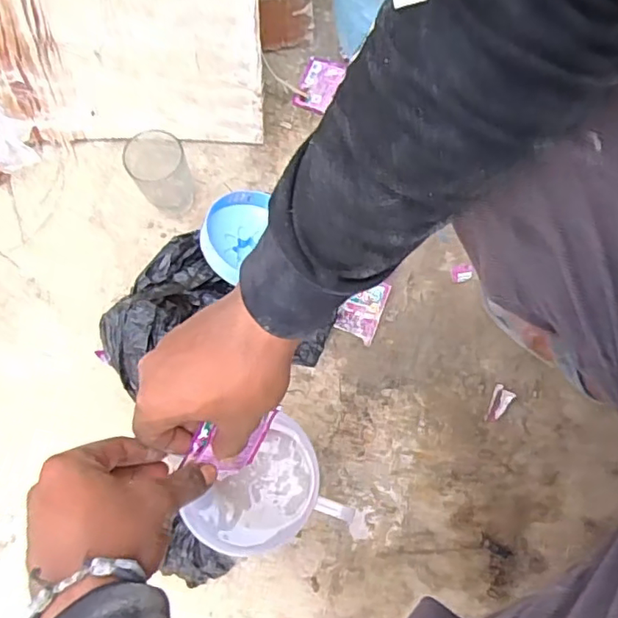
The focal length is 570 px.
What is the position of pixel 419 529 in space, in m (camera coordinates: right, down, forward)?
(0.116, 0.230, 0.584)

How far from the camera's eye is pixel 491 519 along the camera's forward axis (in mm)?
585

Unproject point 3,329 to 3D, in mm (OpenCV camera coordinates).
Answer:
(-356, 24, 664)

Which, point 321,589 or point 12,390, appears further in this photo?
point 12,390

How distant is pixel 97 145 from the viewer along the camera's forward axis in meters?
0.727

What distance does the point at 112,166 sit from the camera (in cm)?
71.9

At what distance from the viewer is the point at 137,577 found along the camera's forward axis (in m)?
0.281

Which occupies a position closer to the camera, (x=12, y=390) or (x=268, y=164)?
(x=12, y=390)

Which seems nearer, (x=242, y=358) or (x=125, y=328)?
(x=242, y=358)

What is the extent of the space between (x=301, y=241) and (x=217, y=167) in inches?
18.55

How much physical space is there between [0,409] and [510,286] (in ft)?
1.853

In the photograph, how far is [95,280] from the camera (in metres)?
0.677

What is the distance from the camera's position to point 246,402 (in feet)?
1.130

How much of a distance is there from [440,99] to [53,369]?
0.562 meters

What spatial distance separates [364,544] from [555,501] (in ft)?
0.675

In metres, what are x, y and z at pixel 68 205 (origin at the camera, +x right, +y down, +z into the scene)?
(-0.297, -0.128, 0.709)

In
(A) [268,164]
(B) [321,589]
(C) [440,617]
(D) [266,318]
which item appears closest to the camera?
(D) [266,318]

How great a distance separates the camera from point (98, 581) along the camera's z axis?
270mm

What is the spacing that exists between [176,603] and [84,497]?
307mm

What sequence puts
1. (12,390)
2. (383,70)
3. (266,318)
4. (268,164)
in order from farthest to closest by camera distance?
1. (268,164)
2. (12,390)
3. (266,318)
4. (383,70)

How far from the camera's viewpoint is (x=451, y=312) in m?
0.646

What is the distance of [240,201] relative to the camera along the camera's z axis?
0.651 m

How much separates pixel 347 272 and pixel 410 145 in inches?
2.85
